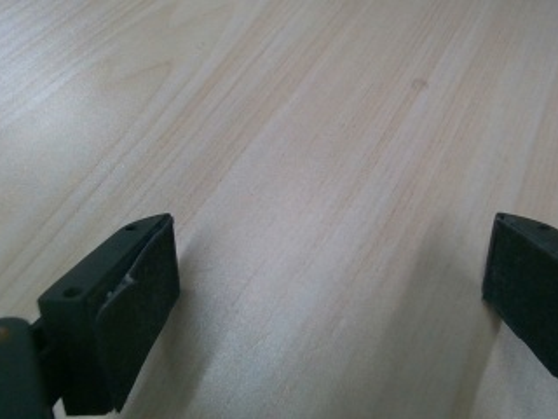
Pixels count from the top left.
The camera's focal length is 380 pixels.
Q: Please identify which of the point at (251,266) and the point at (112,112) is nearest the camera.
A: the point at (251,266)
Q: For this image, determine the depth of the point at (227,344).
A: approximately 9.9 centimetres
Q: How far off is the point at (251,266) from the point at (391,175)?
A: approximately 5.3 centimetres
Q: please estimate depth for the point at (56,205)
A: approximately 12.0 centimetres
